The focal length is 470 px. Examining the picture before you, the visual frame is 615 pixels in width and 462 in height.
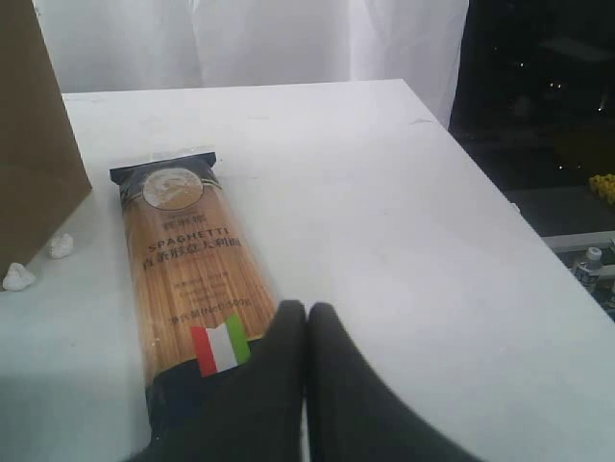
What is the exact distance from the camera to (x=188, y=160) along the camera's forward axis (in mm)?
471

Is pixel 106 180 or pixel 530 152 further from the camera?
pixel 530 152

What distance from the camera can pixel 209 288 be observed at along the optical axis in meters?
0.320

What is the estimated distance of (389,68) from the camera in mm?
870

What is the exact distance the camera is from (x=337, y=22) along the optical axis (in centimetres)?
80.3

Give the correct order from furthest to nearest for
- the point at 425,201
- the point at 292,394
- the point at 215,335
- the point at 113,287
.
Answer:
the point at 425,201, the point at 113,287, the point at 215,335, the point at 292,394

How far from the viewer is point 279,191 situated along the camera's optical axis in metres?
0.478

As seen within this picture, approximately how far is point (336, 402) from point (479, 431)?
23.7 centimetres

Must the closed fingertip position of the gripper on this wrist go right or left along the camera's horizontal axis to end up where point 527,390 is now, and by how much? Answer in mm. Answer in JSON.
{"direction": "right", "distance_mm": 135}

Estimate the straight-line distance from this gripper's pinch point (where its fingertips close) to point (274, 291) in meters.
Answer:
0.244

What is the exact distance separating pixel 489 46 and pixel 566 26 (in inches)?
13.55

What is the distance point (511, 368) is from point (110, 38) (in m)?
0.711

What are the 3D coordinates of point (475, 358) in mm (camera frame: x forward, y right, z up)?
(311, 110, -96)

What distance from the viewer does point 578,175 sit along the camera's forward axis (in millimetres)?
2085

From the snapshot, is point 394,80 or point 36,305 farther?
point 394,80

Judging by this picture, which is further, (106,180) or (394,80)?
(394,80)

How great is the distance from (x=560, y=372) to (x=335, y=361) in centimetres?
27.6

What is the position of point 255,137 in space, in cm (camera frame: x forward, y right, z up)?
(57.8, -6.3, 9.0)

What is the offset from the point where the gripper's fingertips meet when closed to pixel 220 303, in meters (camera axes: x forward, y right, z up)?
(0.189, -0.056, -0.028)

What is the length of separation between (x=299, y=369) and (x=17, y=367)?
29.5cm

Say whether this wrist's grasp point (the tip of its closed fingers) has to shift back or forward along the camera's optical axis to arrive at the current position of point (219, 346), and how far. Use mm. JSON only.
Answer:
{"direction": "forward", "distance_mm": 161}

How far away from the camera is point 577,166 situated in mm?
2147

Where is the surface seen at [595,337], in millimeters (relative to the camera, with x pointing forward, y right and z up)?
(324, 196, -86)

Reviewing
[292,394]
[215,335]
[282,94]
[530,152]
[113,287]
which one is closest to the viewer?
[292,394]

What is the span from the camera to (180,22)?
2.459 ft

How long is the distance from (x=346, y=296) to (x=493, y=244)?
0.143m

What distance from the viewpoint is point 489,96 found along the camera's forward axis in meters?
2.182
